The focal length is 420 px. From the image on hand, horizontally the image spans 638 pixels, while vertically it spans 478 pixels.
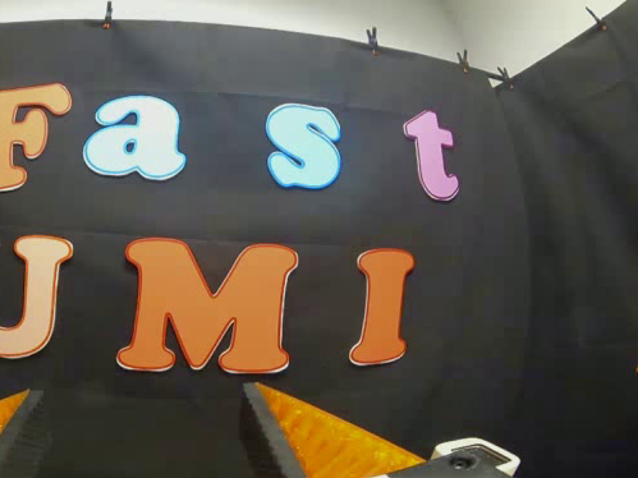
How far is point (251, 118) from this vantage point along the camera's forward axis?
3.140 feet

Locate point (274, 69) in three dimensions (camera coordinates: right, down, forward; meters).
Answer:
(-0.090, -0.523, 1.045)

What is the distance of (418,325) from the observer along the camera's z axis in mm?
932

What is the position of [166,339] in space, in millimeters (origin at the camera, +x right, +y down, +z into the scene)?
(-291, 235, 761)

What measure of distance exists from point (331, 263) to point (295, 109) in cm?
44.3

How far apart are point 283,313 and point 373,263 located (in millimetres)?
243

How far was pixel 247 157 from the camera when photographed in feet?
2.999

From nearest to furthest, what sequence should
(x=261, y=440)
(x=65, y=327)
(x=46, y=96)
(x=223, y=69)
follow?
(x=261, y=440), (x=65, y=327), (x=46, y=96), (x=223, y=69)

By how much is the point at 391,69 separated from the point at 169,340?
106.6cm

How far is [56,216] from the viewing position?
2.375 feet

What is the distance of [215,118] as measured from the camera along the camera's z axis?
92.7 cm

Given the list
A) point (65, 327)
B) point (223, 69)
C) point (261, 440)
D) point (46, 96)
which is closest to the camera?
point (261, 440)

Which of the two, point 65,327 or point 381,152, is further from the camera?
point 381,152

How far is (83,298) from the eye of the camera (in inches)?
27.97

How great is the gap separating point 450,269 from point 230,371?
58.6 centimetres

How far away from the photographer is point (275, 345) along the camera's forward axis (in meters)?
0.824

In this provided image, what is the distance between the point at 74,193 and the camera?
752 mm

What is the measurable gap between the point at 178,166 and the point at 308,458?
84.8cm

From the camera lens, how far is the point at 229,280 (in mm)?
814

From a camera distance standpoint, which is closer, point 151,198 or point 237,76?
point 151,198

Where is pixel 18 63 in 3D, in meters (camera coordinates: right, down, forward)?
(-0.789, -0.577, 0.809)

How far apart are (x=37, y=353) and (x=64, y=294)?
0.519 ft

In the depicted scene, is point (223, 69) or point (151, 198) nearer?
point (151, 198)
